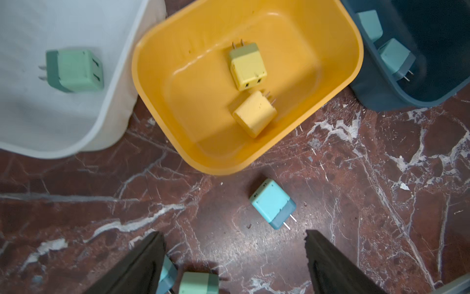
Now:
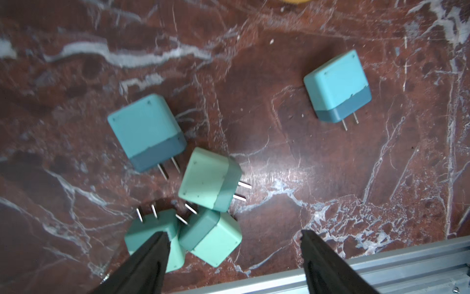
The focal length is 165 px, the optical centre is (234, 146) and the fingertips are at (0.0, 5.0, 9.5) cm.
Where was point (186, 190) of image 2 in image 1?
out of view
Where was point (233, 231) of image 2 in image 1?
out of view
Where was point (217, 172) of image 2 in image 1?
out of view
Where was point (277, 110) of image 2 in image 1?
[238, 225]
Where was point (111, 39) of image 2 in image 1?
[122, 217]
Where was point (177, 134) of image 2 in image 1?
[167, 274]
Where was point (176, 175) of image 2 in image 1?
out of view
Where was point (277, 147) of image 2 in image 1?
[245, 252]
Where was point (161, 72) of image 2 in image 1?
[154, 227]
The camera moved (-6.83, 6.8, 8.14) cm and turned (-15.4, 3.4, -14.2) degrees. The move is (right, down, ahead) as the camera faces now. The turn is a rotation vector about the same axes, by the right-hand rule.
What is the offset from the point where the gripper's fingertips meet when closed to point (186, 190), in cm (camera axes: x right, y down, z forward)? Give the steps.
Same point in image 1: out of view, so can't triangulate
Estimated depth ≈ 13.7 cm
Right of the camera ≈ -4.0 cm
Down from the camera ≈ 3.5 cm
From the fingertips = (right, down, depth) - fingertips = (-4.0, 3.5, 13.7) - (0.0, 5.0, 9.5) = (-4.0, -1.5, 4.2) cm
Between the fingers? no
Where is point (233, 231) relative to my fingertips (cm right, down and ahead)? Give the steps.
Same point in image 1: out of view, so can't triangulate
Estimated depth ≈ 15.3 cm
Right of the camera ≈ -0.1 cm
Down from the camera ≈ 7.4 cm
From the fingertips = (right, down, depth) - fingertips = (-0.1, 7.4, 15.3) - (0.0, 5.0, 9.5) = (-0.1, 2.4, 5.8) cm
Between the fingers? no
